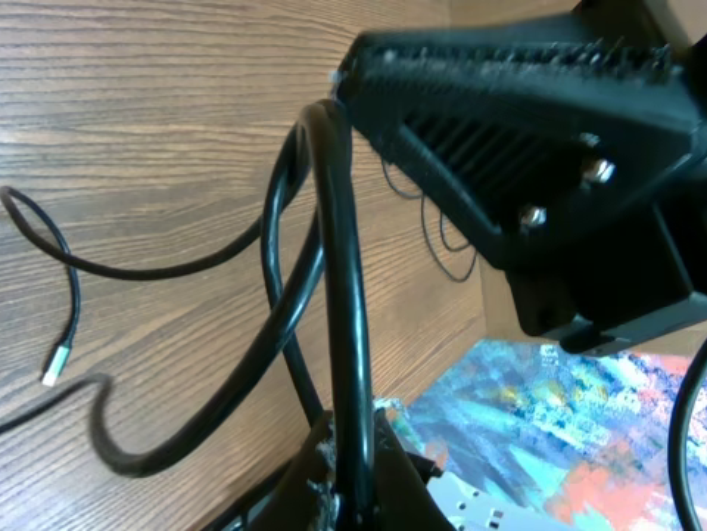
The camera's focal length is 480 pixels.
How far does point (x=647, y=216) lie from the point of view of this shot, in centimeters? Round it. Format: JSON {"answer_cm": 12}
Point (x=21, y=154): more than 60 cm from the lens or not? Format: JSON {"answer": false}
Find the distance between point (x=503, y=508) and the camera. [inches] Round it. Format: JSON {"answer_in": 16}
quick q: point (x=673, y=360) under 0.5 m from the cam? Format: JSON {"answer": false}
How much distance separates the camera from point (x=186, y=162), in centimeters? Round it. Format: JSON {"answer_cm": 44}
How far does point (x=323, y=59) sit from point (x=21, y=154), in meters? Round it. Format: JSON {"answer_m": 0.37}
